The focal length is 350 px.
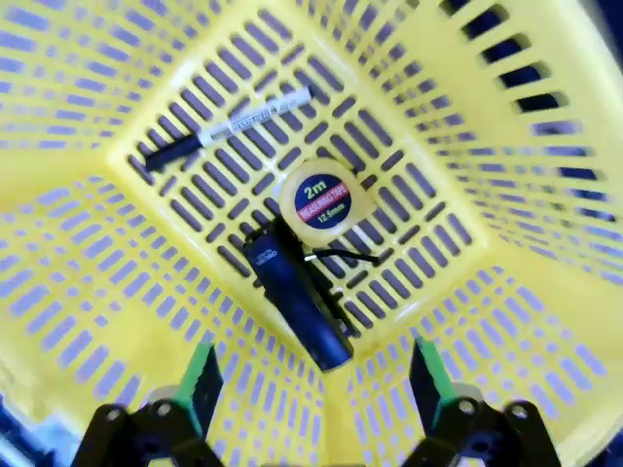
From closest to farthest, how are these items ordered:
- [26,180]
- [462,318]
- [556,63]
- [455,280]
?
[556,63]
[26,180]
[462,318]
[455,280]

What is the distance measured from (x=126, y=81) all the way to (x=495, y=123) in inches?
8.68

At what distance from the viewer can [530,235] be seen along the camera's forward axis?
199mm

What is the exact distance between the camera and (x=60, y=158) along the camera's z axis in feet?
0.64

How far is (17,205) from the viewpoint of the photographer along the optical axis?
6.24 inches

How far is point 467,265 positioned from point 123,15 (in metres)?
0.30

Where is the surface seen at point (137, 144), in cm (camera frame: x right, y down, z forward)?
(-14.0, -8.0, 25.3)

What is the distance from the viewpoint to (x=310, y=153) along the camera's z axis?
255 mm

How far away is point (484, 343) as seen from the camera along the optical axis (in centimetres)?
21.8

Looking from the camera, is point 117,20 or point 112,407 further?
point 117,20

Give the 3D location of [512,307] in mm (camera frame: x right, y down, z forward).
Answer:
(141, 45, 220)

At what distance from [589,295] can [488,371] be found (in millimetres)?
81

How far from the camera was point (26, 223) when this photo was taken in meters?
0.16

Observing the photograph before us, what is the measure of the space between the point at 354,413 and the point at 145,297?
0.18 meters

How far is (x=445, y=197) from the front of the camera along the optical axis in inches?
10.42

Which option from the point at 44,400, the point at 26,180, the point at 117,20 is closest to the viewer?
the point at 44,400

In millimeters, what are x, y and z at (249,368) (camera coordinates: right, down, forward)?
(-44, 89, 240)

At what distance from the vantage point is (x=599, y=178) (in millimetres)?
103

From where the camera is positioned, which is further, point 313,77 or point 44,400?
point 313,77

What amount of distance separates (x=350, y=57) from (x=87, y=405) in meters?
0.26

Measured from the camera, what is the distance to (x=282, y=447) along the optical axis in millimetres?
208

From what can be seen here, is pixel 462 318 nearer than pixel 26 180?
No

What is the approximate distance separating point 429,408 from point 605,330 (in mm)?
131
